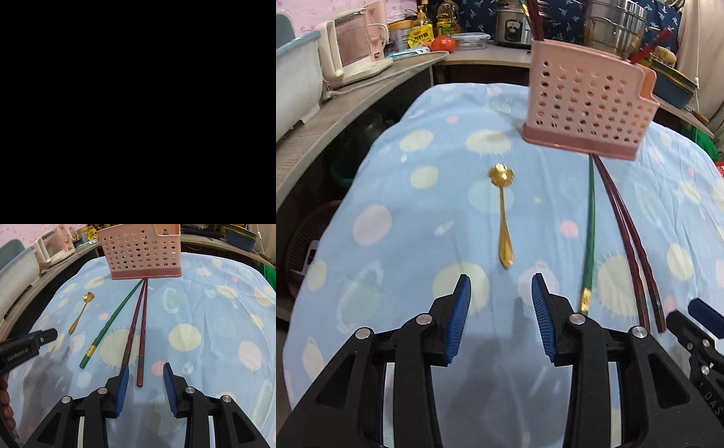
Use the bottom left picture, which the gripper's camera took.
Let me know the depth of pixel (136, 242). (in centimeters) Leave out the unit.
21.1
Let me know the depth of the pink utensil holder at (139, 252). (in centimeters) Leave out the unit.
23.2
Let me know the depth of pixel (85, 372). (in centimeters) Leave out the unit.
16.2
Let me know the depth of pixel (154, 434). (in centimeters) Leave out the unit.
10.1
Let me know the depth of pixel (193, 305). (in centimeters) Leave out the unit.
19.7
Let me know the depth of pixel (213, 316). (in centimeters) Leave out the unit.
17.5
